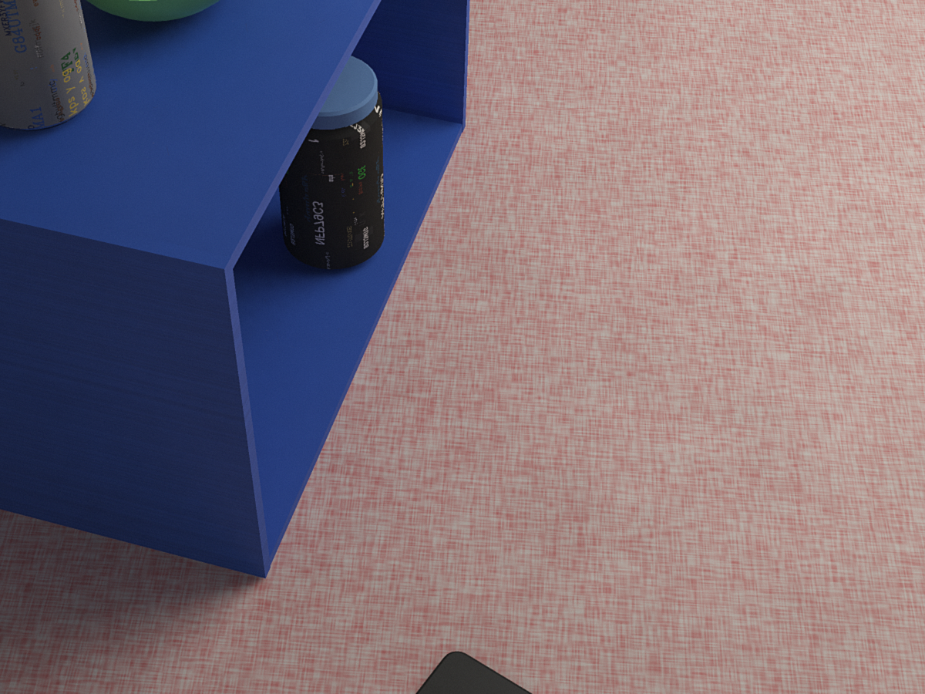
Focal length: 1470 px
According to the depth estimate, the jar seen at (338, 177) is 1.02 m from the camera.
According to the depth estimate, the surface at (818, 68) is 1.29 m from the camera.
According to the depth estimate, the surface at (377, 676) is 0.88 m from the camera.
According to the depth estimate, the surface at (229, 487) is 0.86 m from the camera.
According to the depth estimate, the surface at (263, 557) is 0.91 m from the camera.
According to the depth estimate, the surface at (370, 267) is 1.10 m from the camera.
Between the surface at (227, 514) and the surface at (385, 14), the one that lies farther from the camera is the surface at (385, 14).
